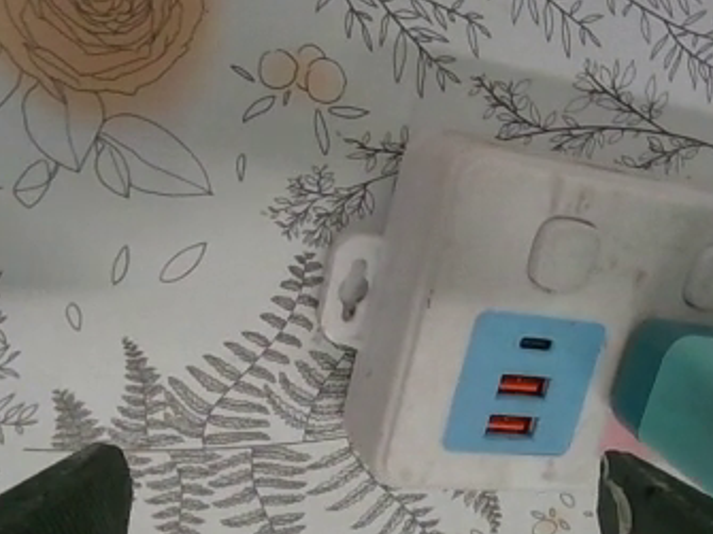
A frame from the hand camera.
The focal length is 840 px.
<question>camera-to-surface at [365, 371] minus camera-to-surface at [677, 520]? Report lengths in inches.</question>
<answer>3.4 in.</answer>
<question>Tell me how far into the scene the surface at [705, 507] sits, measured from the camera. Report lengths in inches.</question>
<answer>4.2 in.</answer>
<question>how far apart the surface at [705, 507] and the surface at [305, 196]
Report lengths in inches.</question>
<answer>4.4 in.</answer>
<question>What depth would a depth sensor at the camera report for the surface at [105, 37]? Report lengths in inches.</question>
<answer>6.6 in.</answer>
